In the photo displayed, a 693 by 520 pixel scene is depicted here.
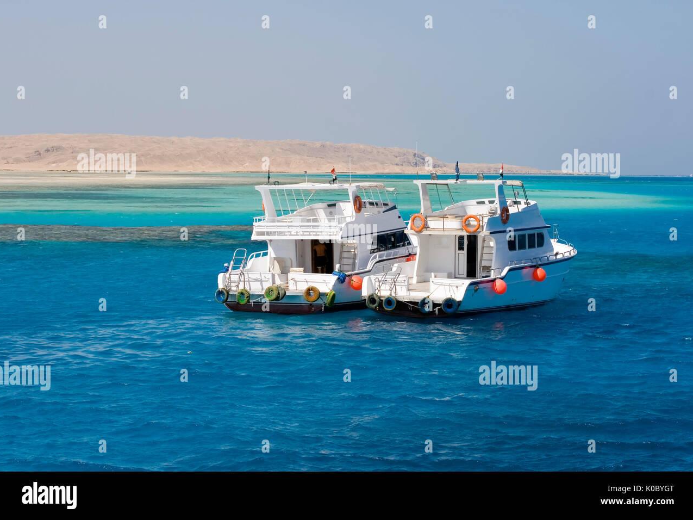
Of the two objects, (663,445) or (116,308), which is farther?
(116,308)

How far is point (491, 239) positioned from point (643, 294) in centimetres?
908

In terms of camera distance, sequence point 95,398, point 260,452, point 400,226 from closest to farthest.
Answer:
1. point 260,452
2. point 95,398
3. point 400,226

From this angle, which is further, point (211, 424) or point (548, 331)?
point (548, 331)

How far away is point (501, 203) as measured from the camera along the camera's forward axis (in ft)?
97.6

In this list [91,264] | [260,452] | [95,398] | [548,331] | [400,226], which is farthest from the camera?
[91,264]

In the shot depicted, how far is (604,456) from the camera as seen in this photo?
15.9 m

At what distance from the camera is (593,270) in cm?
4332

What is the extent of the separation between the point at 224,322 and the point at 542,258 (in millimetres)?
12845

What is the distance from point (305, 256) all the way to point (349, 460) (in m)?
17.4

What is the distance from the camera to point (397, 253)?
112 feet

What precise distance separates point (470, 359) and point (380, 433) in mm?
6863

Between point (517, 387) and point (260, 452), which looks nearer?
point (260, 452)

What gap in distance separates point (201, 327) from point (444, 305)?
8.85 m

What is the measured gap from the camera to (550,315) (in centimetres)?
2972

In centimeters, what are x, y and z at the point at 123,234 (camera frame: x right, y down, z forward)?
(-1832, -207, 6294)

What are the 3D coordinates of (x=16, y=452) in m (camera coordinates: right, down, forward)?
(-7.01, 4.08, 16.31)

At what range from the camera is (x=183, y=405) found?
63.3 ft

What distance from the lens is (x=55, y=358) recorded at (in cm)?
2353

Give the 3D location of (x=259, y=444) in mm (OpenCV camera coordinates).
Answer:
(-1892, 4014, 16691)

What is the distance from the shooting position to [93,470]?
15454 mm

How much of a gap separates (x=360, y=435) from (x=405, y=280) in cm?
1223

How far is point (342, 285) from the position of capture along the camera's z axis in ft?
97.1
